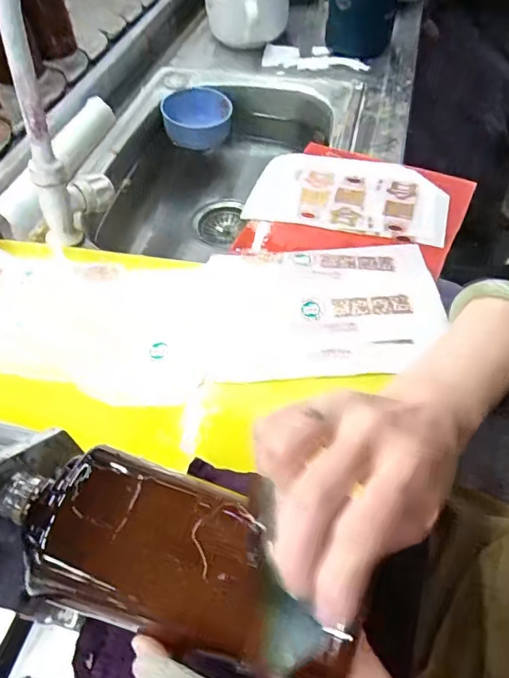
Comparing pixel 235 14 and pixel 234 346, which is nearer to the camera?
pixel 234 346

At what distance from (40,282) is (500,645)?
518mm

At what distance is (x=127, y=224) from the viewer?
0.808 meters

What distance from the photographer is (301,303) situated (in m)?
0.456

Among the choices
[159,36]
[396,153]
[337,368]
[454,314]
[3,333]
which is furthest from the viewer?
[159,36]

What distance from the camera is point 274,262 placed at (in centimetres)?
49.7

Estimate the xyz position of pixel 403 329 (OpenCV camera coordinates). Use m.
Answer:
(0.138, -0.008, 0.432)

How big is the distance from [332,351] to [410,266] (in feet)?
0.455

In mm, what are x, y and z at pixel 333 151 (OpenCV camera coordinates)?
(103, -246, 613)

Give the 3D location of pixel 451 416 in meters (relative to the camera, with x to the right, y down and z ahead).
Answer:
(0.107, 0.042, 0.254)

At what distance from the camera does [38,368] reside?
0.431 metres

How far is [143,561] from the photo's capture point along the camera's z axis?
0.231 m

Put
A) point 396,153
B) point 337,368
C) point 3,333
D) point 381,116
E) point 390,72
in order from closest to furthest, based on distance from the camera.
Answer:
point 337,368 → point 3,333 → point 396,153 → point 381,116 → point 390,72

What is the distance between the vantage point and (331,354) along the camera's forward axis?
420mm

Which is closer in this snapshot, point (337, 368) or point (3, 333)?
point (337, 368)

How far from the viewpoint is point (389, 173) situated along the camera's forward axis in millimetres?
581

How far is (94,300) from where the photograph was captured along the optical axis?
47.9cm

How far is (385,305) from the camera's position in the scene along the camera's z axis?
0.452m

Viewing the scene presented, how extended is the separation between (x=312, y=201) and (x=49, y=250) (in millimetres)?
307

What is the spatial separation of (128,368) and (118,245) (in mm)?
437

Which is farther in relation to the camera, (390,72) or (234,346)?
(390,72)

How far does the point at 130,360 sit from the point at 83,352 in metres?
0.048

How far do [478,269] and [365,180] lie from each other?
110.7 centimetres
